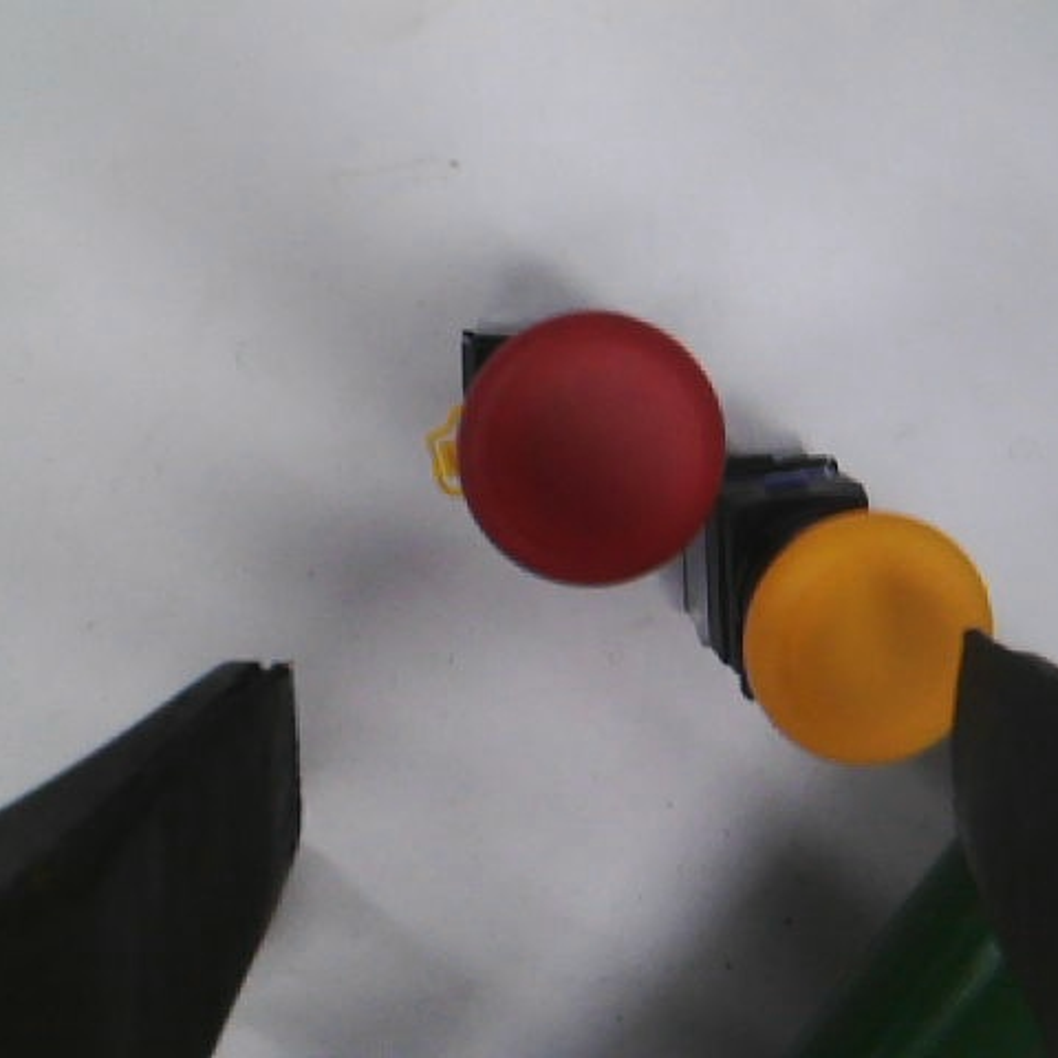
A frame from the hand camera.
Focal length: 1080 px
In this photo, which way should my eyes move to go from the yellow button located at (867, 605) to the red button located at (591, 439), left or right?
Left
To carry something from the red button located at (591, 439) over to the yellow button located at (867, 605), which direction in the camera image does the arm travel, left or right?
Right
